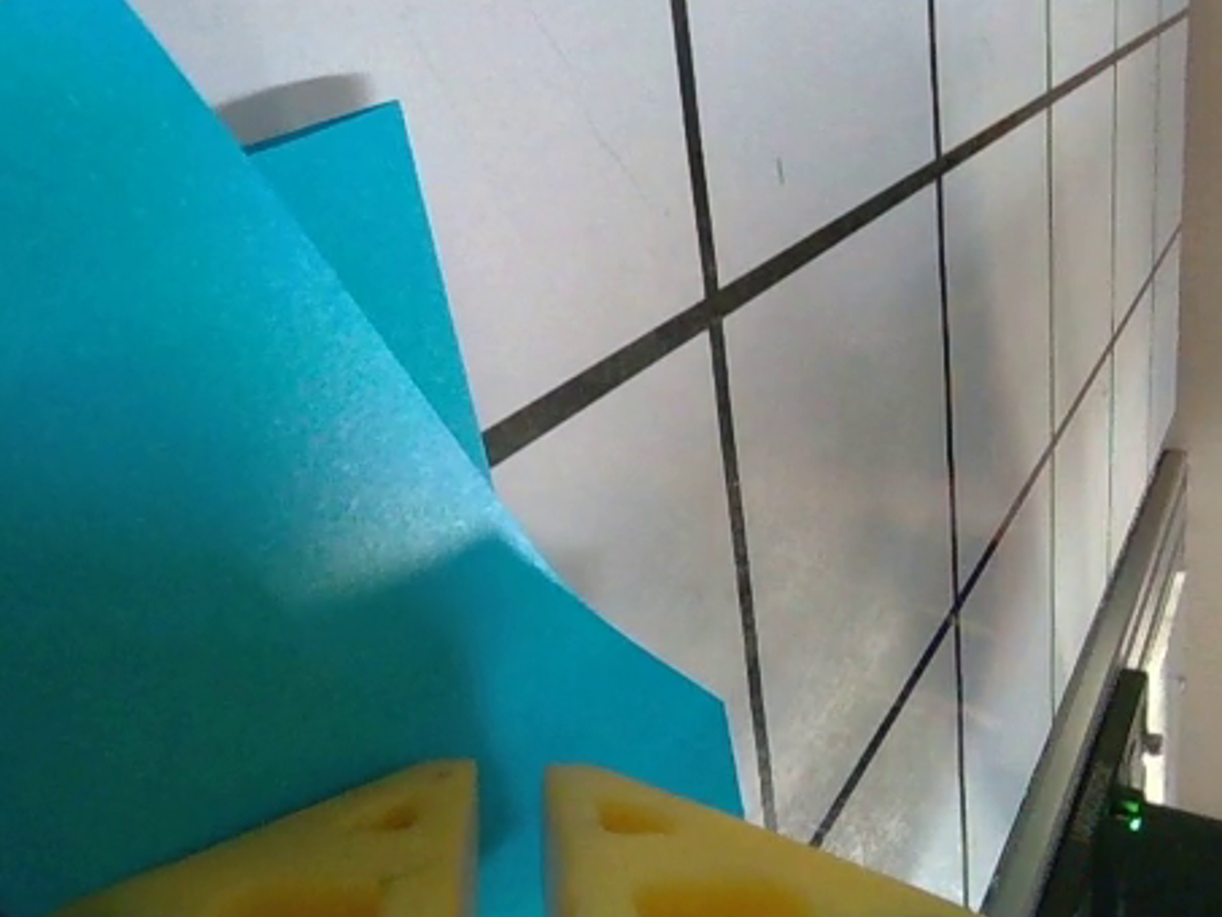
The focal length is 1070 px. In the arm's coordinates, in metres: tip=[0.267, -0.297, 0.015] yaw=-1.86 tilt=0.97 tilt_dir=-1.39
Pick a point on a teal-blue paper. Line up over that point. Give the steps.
Teal-blue paper: at (33, 459)
Spot straight below the gripper: (502, 815)
Gap right in the image: about -0.040 m
Gap up in the image: about 0.035 m
Image right, in the arm's axes = (cos(yaw), sin(yaw)) = (cos(-1.86), sin(-1.86)) = (-0.285, -0.958)
Image up, in the arm's axes = (-sin(yaw), cos(yaw)) = (0.958, -0.285)
Move = gap right * image right + gap up * image up = -0.040 * (-0.285, -0.958) + 0.035 * (0.958, -0.285) = (0.045, 0.028) m
New position = tip + move = (0.267, -0.297) + (0.045, 0.028) = (0.312, -0.269) m
Distance to move = sqrt(0.045^2 + 0.028^2) = 0.053 m
Lined up already (within 0.02 m)? 0.053 >= 0.02, so no
